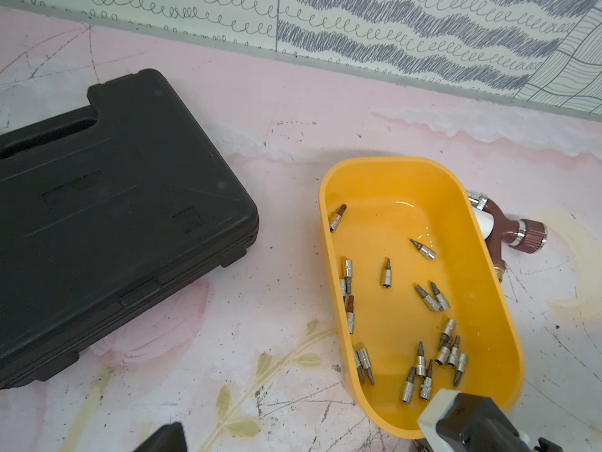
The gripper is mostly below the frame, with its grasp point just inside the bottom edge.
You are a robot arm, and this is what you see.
- Left of the end effector or right of it, where's the yellow box at (406, 200)?
= right
- Left of the end effector or right of it, where's the black tool case at (59, 223)?
= left
- How far ahead of the fingertips is the yellow box at (406, 200), measured along the gripper's pointing direction (m)?
= 0.307
- What's the vertical misalignment between the gripper heading and the black tool case at (59, 223), seen in the wrist cam (m)?
= 0.010 up
